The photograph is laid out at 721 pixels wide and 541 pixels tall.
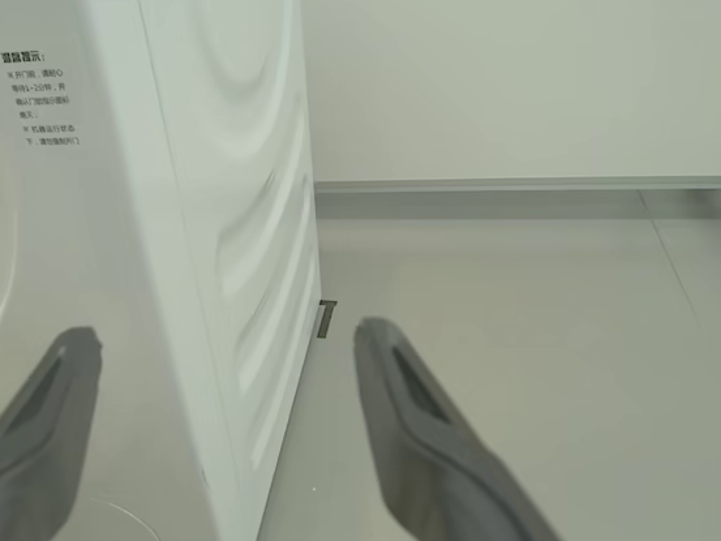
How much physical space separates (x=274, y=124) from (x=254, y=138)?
61mm

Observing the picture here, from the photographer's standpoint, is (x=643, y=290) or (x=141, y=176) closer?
(x=141, y=176)

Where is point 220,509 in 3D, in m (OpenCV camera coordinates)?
(-0.101, 0.176, 0.464)

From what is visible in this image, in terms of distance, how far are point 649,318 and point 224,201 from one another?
2.001ft

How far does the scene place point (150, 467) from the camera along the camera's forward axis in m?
0.433

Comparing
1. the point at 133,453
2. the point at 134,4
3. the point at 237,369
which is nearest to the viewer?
the point at 134,4

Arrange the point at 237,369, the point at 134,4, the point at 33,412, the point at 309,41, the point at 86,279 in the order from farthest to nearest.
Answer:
the point at 309,41 → the point at 237,369 → the point at 86,279 → the point at 134,4 → the point at 33,412

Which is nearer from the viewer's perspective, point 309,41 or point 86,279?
point 86,279

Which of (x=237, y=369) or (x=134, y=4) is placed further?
(x=237, y=369)

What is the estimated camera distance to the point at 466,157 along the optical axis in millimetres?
975

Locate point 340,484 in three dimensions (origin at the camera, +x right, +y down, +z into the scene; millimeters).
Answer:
(-19, 212, 647)

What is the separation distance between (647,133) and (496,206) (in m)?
0.232

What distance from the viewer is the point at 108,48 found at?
0.272m

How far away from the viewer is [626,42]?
2.922 feet

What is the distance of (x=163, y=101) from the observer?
329mm

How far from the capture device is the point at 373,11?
0.859 metres

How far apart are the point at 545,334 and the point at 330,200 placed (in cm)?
43.7

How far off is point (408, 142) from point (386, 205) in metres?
0.158

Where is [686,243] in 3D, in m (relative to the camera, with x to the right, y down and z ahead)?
(0.448, -0.040, 0.984)

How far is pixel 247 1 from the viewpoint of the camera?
17.92 inches

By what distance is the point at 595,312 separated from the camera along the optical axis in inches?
34.06

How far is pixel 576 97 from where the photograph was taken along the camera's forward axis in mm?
927

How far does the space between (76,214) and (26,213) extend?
0.030m
